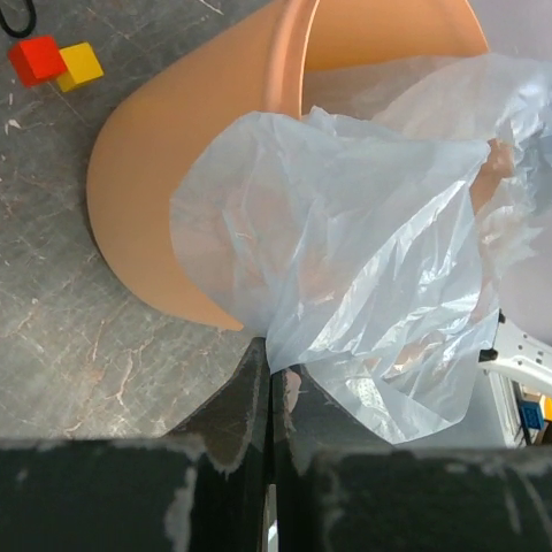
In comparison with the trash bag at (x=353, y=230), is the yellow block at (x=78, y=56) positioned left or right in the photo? left
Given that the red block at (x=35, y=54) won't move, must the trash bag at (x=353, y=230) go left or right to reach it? left
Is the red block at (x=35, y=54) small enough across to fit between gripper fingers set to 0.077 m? Yes
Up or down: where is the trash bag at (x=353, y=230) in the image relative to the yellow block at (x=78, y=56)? down
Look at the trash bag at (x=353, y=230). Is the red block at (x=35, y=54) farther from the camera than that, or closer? farther
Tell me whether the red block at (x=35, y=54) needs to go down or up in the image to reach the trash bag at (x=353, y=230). down
